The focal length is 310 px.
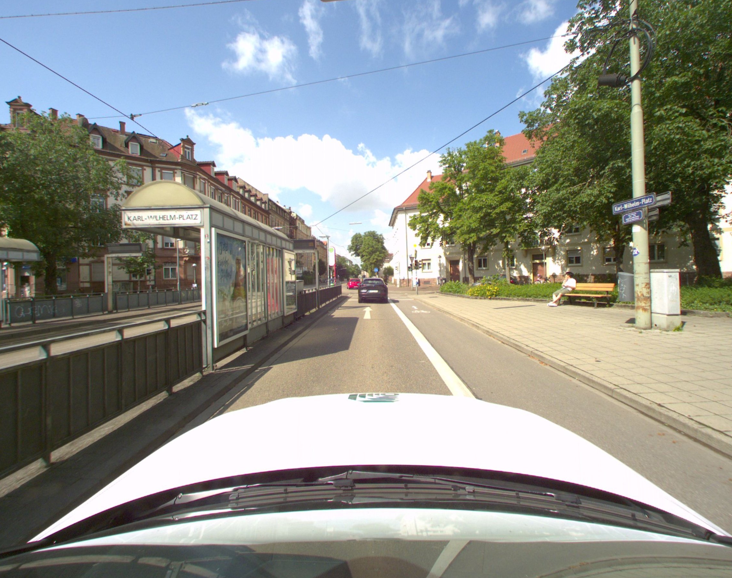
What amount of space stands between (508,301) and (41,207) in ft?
91.9

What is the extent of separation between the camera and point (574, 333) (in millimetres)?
7206

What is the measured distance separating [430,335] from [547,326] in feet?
10.1

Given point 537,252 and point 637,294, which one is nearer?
point 637,294

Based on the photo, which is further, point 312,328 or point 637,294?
point 312,328

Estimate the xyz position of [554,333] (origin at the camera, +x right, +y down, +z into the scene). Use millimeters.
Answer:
(4445, 1025, 7366)

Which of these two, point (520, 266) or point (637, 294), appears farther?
point (520, 266)

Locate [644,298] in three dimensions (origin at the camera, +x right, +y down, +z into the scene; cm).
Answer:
(637, 21, 708)

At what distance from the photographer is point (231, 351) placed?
18.6ft

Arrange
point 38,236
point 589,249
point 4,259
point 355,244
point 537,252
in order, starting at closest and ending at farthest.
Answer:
point 4,259 → point 38,236 → point 589,249 → point 537,252 → point 355,244

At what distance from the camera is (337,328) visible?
9.30 meters

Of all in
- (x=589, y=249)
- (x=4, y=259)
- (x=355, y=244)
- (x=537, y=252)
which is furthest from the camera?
(x=355, y=244)

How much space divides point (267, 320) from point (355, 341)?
84.9 inches

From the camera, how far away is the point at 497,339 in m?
7.55

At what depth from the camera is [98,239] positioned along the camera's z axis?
2227 cm

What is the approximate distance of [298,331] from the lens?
857cm

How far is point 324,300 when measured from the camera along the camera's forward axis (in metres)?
16.5

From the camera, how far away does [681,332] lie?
6.61 metres

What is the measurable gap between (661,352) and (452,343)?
3.56 metres

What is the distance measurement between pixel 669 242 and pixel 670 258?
4.25ft

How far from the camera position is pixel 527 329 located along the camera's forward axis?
26.1ft

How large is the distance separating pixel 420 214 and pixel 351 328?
33069 mm

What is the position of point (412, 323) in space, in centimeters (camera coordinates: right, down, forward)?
(150, 109, 1012)
